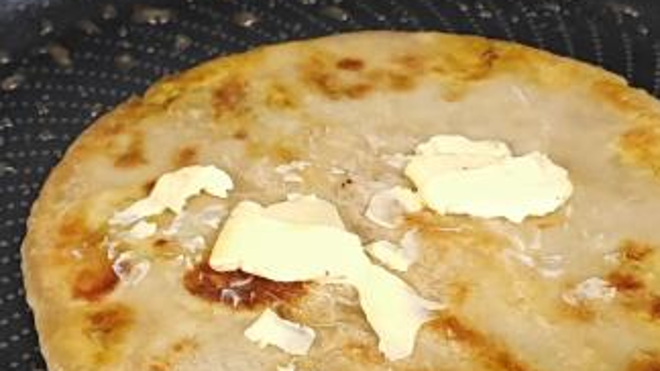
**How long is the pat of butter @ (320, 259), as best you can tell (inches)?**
~1.8 in

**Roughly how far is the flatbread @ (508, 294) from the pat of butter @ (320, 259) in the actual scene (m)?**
~0.039 m

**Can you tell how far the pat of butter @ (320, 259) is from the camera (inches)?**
~20.2 in

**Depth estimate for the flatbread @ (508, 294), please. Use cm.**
~51.7 cm

